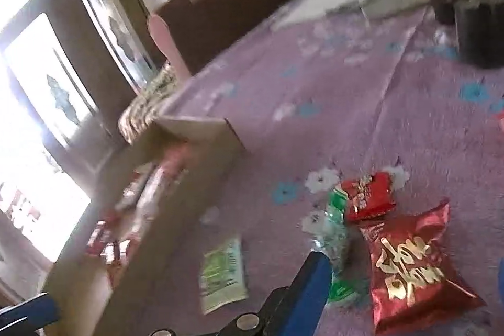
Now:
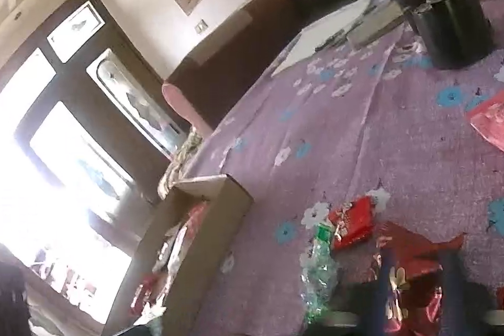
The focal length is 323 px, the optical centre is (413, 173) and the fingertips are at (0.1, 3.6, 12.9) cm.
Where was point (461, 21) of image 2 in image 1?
[499, 26]
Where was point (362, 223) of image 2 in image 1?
[384, 199]
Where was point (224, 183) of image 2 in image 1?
[222, 128]
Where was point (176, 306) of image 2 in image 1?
[147, 254]
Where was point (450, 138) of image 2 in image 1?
[474, 132]
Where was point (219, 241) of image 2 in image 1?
[201, 188]
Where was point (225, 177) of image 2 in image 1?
[223, 122]
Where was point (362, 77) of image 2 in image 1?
[380, 52]
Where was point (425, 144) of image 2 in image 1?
[448, 133]
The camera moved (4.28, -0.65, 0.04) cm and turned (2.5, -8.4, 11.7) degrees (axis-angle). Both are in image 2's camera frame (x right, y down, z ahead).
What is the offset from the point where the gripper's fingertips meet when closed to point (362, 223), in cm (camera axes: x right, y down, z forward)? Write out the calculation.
Same point in image 1: (384, 199)
Lens distortion: small
Corrected for the turn = (384, 199) rotated by (-2.5, 8.4, -11.7) degrees = (438, 214)
Disparity in x = 438 − 362 = 76 px
Pixels from centre = 438 − 413 = 25 px
Depth = (focal length × move right − pixels from centre × move ahead) ÷ disparity = (323 × 4.28 − 25 × 0.04) ÷ 76 = (1382.44 − 1) ÷ 76 = 1381.44 ÷ 76 = 18.2 cm
Right of the camera = (x − centre x) × depth ÷ focal length = (362 − 413) × 18.2 ÷ 323 = -2.9 cm
Down from the camera = (y − centre y) × depth ÷ focal length = (223 − 173) × 18.2 ÷ 323 = 2.8 cm
Offset = (right, down, depth) − fingertips = (-2.9, 2.8, 18.2) − (0.1, 3.6, 12.9) = (-3.0, -0.8, 5.3) cm
Would the fingertips close on that exact spot? no
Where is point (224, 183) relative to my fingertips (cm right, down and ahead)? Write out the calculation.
Same point in image 1: (222, 128)
Lens distortion: noticeable, but triangulation still works here
Corrected for the turn = (222, 128) rotated by (-2.5, 8.4, -11.7) degrees = (278, 177)
Disparity in x = 278 − 224 = 54 px
Pixels from centre = 278 − 413 = -135 px
Depth = (focal length × move right − pixels from centre × move ahead) ÷ disparity = (323 × 4.28 − (-135) × 0.04) ÷ 54 = (1382.44 − (-5.4)) ÷ 54 = 1387.84 ÷ 54 = 25.7 cm
Right of the camera ≈ -17.1 cm
Down from the camera ≈ 0.9 cm
Offset = (right, down, depth) − fingertips = (-17.1, 0.9, 25.7) − (0.1, 3.6, 12.9) = (-17.2, -2.7, 12.8) cm
Would the fingertips close on that exact spot? no
